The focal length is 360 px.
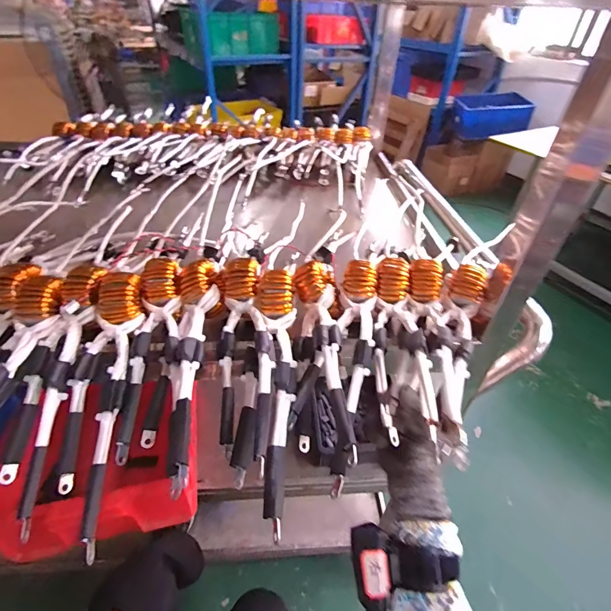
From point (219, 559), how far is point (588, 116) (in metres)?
2.378

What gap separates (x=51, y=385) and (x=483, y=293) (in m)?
0.506

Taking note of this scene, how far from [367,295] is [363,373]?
0.121m

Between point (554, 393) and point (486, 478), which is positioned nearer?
point (486, 478)

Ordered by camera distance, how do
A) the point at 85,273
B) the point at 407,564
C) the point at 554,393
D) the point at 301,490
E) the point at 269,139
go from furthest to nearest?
1. the point at 554,393
2. the point at 269,139
3. the point at 301,490
4. the point at 85,273
5. the point at 407,564

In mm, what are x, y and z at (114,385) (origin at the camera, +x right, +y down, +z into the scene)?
(-194, 81, 363)

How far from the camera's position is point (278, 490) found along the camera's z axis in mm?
311

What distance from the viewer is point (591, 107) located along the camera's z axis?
1708 mm

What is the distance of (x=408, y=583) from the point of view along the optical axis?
0.327 metres

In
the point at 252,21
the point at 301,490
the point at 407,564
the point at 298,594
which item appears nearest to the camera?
the point at 407,564

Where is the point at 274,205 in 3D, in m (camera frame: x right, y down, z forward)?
(-0.074, -0.239, 0.850)

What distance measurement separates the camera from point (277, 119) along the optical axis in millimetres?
2567

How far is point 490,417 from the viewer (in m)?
1.389

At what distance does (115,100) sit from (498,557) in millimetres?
2919

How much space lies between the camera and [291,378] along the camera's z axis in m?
0.378

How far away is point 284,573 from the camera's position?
1.032 metres

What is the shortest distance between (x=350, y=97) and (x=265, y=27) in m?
0.721

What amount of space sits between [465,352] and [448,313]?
0.083 m

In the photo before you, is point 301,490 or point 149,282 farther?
point 301,490

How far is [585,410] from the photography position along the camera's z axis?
1483mm

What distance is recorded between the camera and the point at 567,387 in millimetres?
1550

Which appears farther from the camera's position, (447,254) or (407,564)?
(447,254)

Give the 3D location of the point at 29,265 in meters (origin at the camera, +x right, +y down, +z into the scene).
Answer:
(-0.351, -0.051, 0.456)
